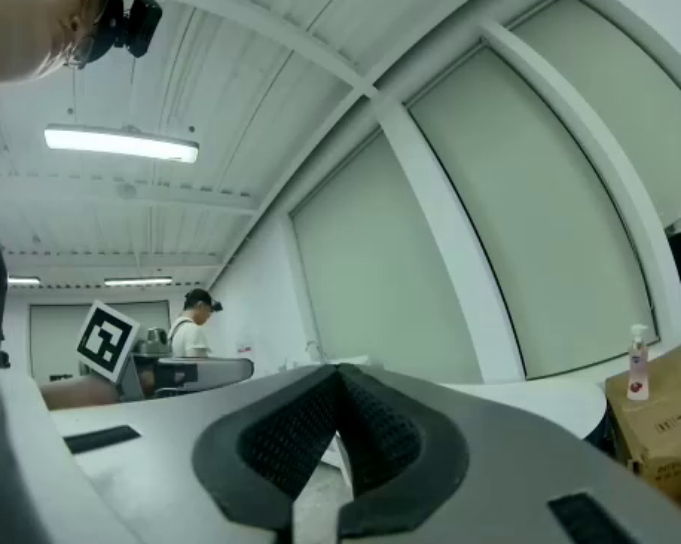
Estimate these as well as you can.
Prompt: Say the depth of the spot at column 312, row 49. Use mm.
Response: It's about 1091 mm away.

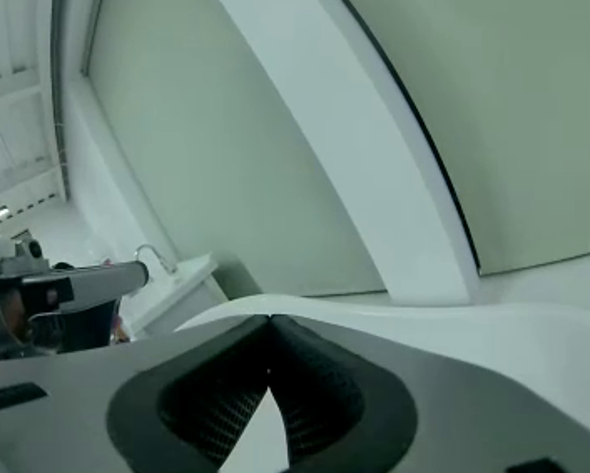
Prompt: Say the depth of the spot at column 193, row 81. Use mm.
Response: It's about 887 mm away.

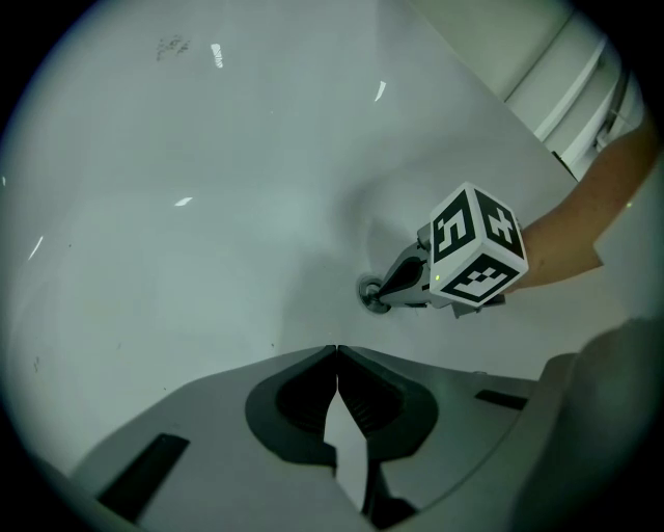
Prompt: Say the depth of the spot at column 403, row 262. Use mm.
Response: It's about 220 mm away.

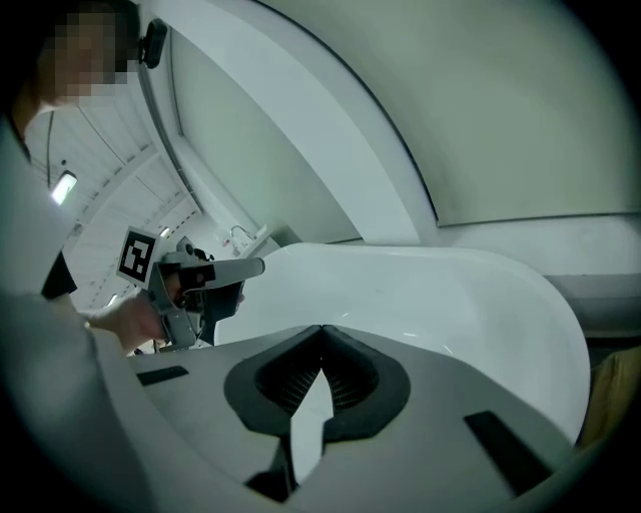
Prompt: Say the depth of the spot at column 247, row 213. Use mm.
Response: It's about 1790 mm away.

